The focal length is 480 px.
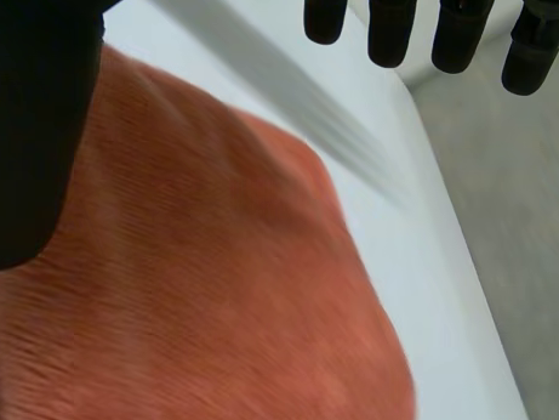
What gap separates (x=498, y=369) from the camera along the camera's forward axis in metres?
0.585

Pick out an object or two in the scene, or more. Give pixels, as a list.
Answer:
- cloth (197, 346)

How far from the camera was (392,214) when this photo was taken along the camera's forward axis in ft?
1.662

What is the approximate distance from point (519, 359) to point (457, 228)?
21.4 cm

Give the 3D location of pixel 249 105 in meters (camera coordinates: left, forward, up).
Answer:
(0.022, 0.353, 0.076)

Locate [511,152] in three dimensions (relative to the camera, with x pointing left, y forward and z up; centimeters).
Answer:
(-37.9, 76.8, 9.4)

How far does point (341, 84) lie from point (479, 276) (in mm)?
380

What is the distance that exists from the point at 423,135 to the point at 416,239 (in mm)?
366

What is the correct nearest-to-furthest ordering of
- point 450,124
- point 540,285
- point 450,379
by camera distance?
1. point 450,379
2. point 540,285
3. point 450,124

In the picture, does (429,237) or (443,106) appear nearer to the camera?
(429,237)

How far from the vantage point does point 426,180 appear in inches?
27.85

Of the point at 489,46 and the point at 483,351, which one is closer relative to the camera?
the point at 483,351

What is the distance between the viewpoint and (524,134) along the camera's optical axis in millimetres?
766

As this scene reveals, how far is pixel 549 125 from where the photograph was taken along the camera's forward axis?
0.742m

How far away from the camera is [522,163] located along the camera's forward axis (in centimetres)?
75.0

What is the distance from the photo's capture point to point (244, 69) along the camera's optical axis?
372 mm

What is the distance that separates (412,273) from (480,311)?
234 mm

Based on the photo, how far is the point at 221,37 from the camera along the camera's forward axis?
36.4cm
